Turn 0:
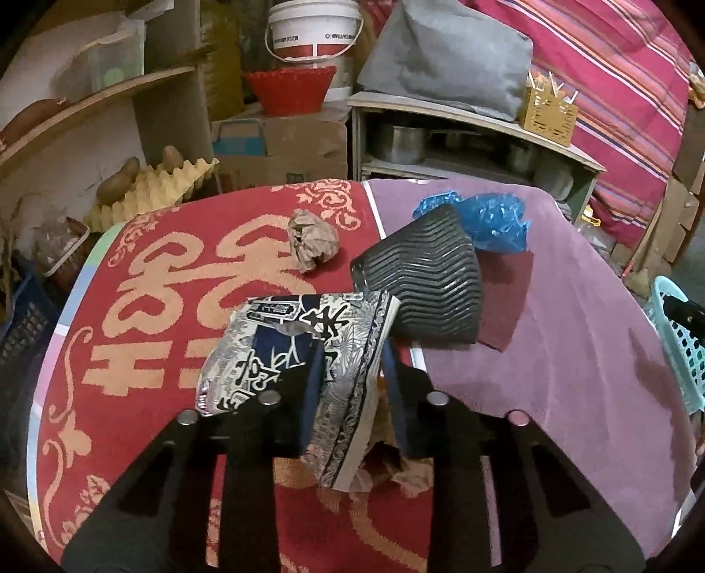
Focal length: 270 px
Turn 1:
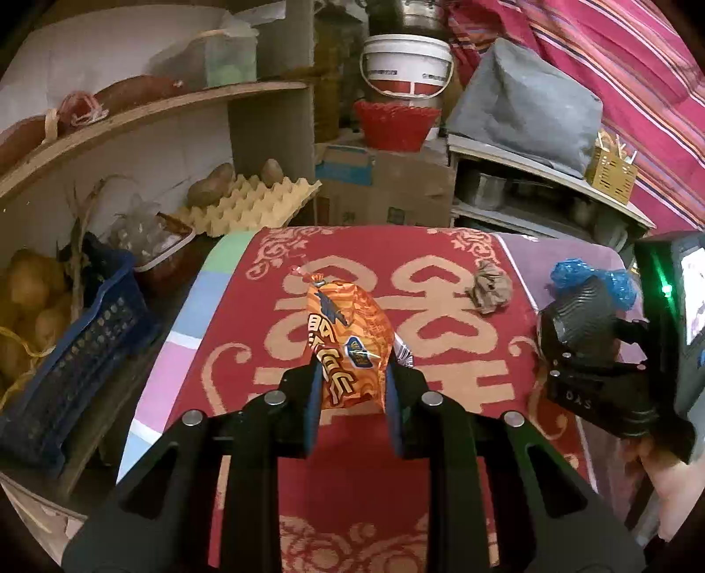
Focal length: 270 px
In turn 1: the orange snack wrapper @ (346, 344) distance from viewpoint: 11.0 centimetres
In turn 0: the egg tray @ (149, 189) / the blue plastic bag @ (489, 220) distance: 66.5 centimetres
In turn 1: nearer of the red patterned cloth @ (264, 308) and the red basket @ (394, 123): The red patterned cloth
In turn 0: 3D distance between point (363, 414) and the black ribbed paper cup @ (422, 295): 7.4 centimetres
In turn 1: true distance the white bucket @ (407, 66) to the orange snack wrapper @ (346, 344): 87.2 centimetres
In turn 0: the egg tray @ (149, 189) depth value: 47.4 centimetres
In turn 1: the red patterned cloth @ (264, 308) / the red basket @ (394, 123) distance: 56.4 centimetres
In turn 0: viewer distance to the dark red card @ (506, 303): 17.7 centimetres
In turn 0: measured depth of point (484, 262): 18.8 centimetres
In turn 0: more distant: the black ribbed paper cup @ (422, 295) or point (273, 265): Point (273, 265)
